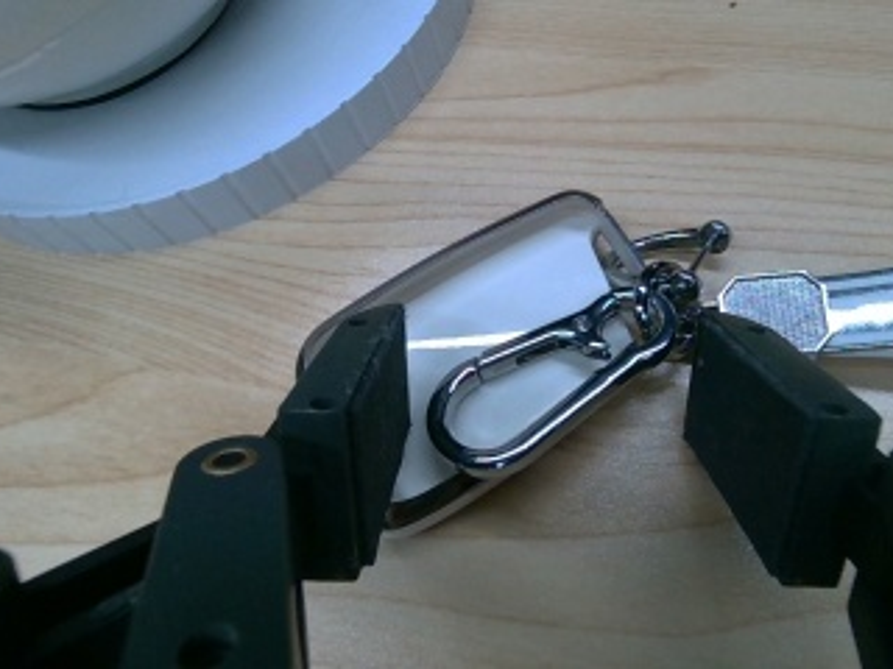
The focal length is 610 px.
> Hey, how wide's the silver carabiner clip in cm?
1.8cm.
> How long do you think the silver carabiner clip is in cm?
4.0cm.
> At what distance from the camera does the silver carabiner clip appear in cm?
10.8cm.
